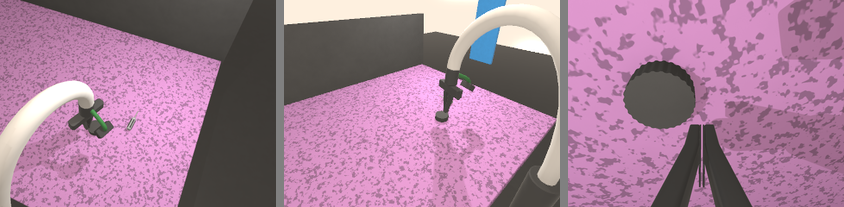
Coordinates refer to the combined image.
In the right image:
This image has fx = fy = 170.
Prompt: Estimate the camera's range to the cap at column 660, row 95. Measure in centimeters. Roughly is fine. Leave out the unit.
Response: 14

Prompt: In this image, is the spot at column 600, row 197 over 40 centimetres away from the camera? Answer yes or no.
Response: no

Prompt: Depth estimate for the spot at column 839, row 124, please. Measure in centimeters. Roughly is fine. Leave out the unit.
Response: 21

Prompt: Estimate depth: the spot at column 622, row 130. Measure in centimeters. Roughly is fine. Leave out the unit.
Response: 18

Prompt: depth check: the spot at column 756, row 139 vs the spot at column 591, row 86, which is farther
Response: spot at column 756, row 139

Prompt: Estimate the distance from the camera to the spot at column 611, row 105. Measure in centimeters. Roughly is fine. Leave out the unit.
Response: 16

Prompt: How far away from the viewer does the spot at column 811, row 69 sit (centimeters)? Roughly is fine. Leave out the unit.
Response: 16

